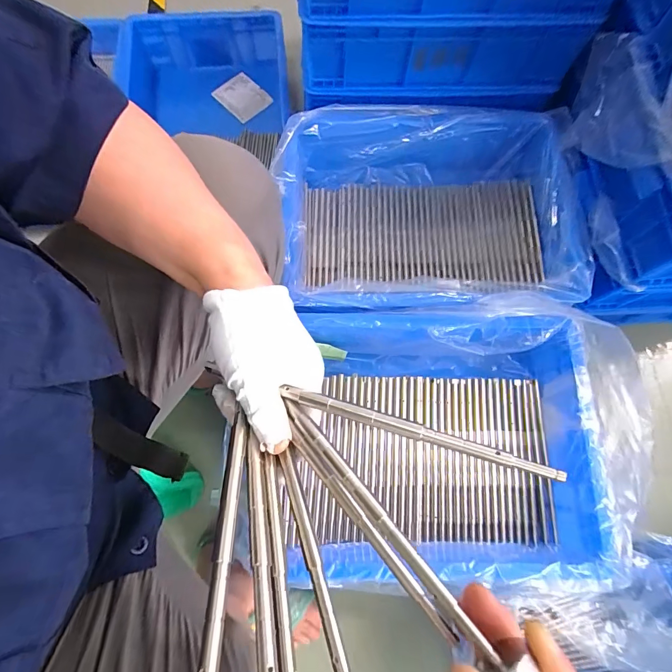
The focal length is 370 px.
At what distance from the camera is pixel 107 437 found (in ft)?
0.946

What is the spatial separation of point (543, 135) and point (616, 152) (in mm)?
130

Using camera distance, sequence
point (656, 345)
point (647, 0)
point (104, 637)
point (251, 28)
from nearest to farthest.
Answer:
point (104, 637) < point (647, 0) < point (656, 345) < point (251, 28)

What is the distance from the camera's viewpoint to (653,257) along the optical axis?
18.44 inches

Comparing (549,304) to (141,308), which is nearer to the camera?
(141,308)

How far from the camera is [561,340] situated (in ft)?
1.571

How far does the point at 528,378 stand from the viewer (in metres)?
0.544

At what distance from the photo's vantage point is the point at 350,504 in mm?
206

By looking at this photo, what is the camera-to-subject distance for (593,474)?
441 millimetres

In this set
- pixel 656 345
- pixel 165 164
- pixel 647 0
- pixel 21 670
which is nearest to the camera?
pixel 21 670

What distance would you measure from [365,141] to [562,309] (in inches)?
14.75

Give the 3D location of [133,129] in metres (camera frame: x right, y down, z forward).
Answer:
(-0.133, -0.136, 0.247)

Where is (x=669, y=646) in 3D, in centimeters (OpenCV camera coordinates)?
(38.9, 36.2, 43.6)

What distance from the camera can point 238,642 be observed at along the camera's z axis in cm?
29.2

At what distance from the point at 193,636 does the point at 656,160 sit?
2.189ft

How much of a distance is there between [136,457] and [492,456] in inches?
10.44

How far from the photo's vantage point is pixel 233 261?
231mm

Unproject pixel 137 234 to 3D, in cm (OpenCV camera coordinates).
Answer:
(-13.2, -6.7, 24.9)

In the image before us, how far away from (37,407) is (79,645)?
0.211m

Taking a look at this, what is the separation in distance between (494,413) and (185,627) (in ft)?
1.419

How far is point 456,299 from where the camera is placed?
0.487m

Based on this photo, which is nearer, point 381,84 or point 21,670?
point 21,670

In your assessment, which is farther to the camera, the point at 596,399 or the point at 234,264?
the point at 596,399
